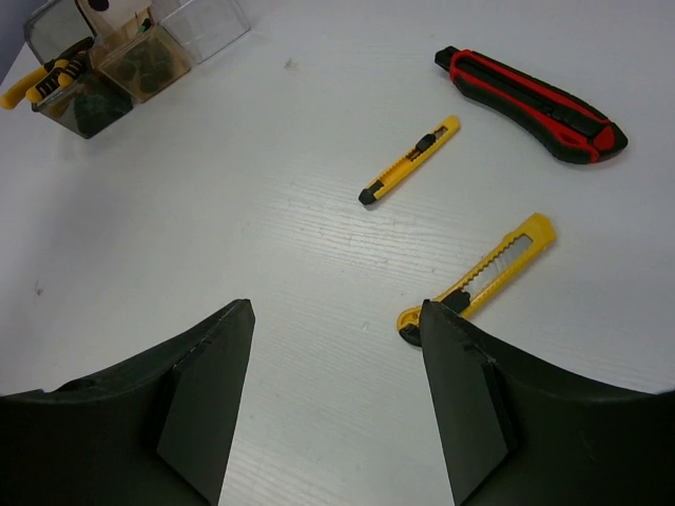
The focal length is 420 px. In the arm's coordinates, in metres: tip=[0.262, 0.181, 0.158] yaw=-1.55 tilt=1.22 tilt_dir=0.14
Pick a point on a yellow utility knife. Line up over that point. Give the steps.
Yellow utility knife: at (497, 268)
Where the gripper would land: (411, 353)
Offset right in the picture ~ 0.063 m
Offset up in the picture ~ 0.055 m
Picture right, in the arm's axes = (cos(yaw), sin(yaw)) = (cos(-1.55), sin(-1.55)) = (0.021, -1.000)
Picture up, in the arm's axes = (-sin(yaw), cos(yaw)) = (1.000, 0.021)
Move = offset right * picture right + offset up * picture up = 0.063 * (0.021, -1.000) + 0.055 * (1.000, 0.021) = (0.056, -0.062) m
New position = tip + move = (0.262, 0.181) + (0.056, -0.062) = (0.318, 0.119) m
Length of the move = sqrt(0.056**2 + (-0.062)**2) = 0.084 m
Lined up before moving (within 0.02 m)? 0.084 >= 0.02, so no
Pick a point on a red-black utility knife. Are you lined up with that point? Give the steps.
Red-black utility knife: at (527, 100)
Where the gripper would land: (411, 353)
Offset right in the picture ~ 0.101 m
Offset up in the picture ~ 0.175 m
Picture right, in the arm's axes = (cos(yaw), sin(yaw)) = (cos(-1.55), sin(-1.55)) = (0.021, -1.000)
Picture up, in the arm's axes = (-sin(yaw), cos(yaw)) = (1.000, 0.021)
Move = offset right * picture right + offset up * picture up = 0.101 * (0.021, -1.000) + 0.175 * (1.000, 0.021) = (0.177, -0.097) m
New position = tip + move = (0.262, 0.181) + (0.177, -0.097) = (0.439, 0.084) m
Length of the move = sqrt(0.177**2 + (-0.097)**2) = 0.202 m
Lined up (within 0.02 m)? 0.202 >= 0.02, so no
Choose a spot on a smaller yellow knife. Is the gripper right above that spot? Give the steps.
Smaller yellow knife: at (412, 160)
Where the gripper would land: (411, 353)
Offset right in the picture ~ 0.012 m
Offset up in the picture ~ 0.148 m
Picture right, in the arm's axes = (cos(yaw), sin(yaw)) = (cos(-1.55), sin(-1.55)) = (0.021, -1.000)
Picture up, in the arm's axes = (-sin(yaw), cos(yaw)) = (1.000, 0.021)
Move = offset right * picture right + offset up * picture up = 0.012 * (0.021, -1.000) + 0.148 * (1.000, 0.021) = (0.148, -0.009) m
New position = tip + move = (0.262, 0.181) + (0.148, -0.009) = (0.410, 0.172) m
Length of the move = sqrt(0.148**2 + (-0.009)**2) = 0.148 m
Lined up (within 0.02 m)? 0.148 >= 0.02, so no
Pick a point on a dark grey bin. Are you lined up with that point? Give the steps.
Dark grey bin: at (74, 110)
Where the gripper would land: (411, 353)
Offset right in the picture ~ -0.340 m
Offset up in the picture ~ 0.266 m
Picture right, in the arm's axes = (cos(yaw), sin(yaw)) = (cos(-1.55), sin(-1.55)) = (0.021, -1.000)
Picture up, in the arm's axes = (-sin(yaw), cos(yaw)) = (1.000, 0.021)
Move = offset right * picture right + offset up * picture up = -0.340 * (0.021, -1.000) + 0.266 * (1.000, 0.021) = (0.259, 0.346) m
New position = tip + move = (0.262, 0.181) + (0.259, 0.346) = (0.521, 0.527) m
Length of the move = sqrt(0.259**2 + 0.346**2) = 0.432 m
Lined up (within 0.02 m)? 0.432 >= 0.02, so no
